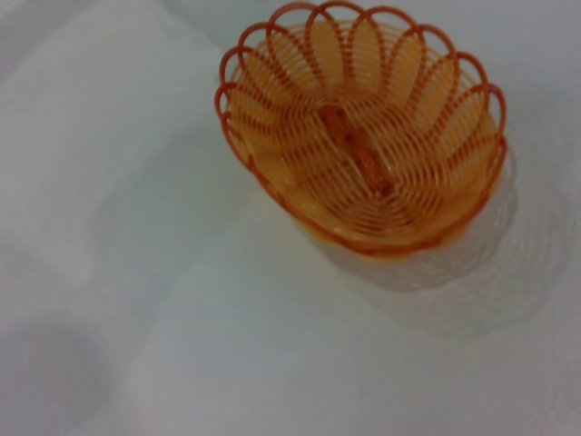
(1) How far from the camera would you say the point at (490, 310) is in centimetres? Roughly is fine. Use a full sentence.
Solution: The distance between the lens and the point at (490, 310) is 28cm.
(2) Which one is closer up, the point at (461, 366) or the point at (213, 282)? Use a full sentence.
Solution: When the point at (461, 366) and the point at (213, 282) are compared by distance to the camera, the closer is the point at (461, 366).
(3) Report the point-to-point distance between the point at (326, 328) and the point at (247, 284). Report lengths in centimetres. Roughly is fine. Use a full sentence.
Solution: The distance from the point at (326, 328) to the point at (247, 284) is 5cm.
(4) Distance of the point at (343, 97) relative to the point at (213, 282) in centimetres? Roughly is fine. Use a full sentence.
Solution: The distance separating the point at (213, 282) and the point at (343, 97) is roughly 14cm.
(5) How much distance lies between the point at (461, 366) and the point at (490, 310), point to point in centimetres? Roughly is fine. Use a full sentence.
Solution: distance from the point at (461, 366) to the point at (490, 310) is roughly 3cm
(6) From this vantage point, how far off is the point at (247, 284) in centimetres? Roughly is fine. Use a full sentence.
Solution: The distance from the camera to the point at (247, 284) is 31cm.
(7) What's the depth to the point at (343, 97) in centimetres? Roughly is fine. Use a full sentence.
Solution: The point at (343, 97) sits 35cm from the camera.
